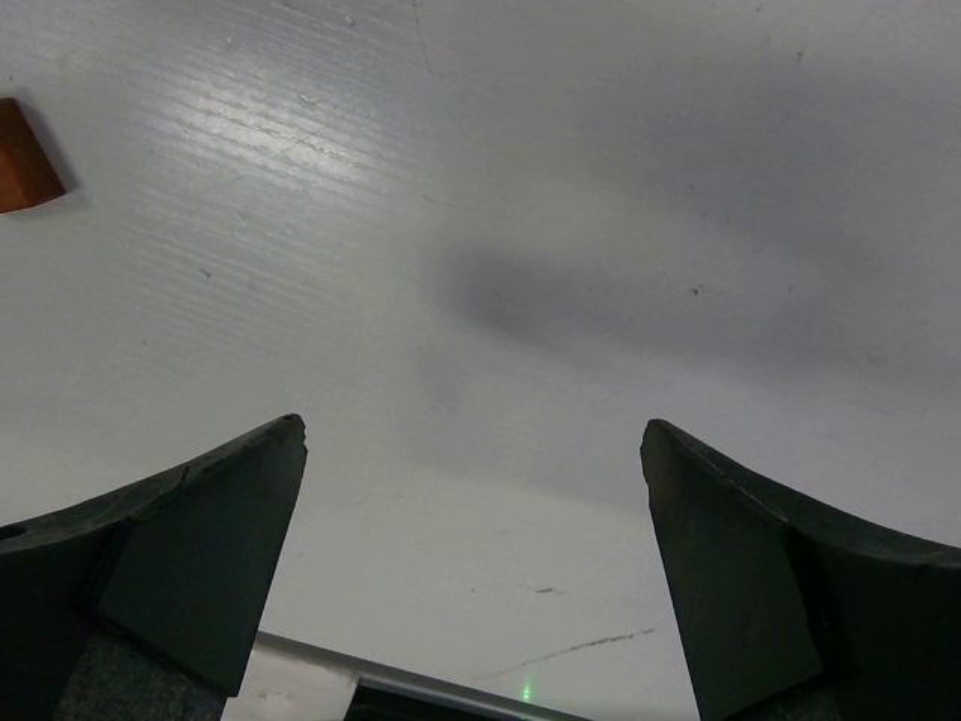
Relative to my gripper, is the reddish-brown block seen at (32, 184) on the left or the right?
left
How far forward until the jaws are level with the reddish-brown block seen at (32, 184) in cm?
7.2
